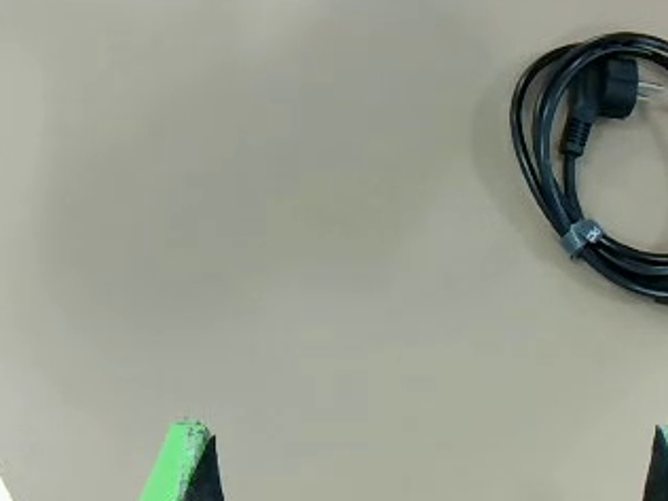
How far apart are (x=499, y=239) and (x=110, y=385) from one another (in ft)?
0.721

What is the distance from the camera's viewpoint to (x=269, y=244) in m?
0.402

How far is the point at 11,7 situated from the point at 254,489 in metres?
0.331

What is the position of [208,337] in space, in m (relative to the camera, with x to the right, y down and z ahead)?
(-0.065, 0.044, 0.388)

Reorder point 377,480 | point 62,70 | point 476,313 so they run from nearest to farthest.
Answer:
1. point 377,480
2. point 476,313
3. point 62,70

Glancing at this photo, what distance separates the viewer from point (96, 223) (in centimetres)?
40.5

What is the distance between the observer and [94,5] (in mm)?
445

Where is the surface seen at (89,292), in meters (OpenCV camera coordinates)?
(-0.131, 0.022, 0.394)

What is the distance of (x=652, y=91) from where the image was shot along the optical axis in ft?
1.414

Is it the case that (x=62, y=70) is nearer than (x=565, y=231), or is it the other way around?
(x=565, y=231)

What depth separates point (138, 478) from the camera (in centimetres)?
36.7

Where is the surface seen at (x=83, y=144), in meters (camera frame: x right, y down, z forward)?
(-0.144, -0.060, 0.418)

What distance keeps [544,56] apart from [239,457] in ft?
0.922

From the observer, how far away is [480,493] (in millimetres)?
365

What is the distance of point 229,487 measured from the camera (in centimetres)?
36.6

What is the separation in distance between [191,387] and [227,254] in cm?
7.2

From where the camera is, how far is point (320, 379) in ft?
1.254

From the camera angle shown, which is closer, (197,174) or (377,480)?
(377,480)

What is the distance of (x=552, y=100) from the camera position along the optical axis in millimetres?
405

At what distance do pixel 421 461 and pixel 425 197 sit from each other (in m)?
0.141

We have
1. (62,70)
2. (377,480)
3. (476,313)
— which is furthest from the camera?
(62,70)

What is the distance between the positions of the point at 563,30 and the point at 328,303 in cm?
22.3

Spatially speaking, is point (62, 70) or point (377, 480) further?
point (62, 70)
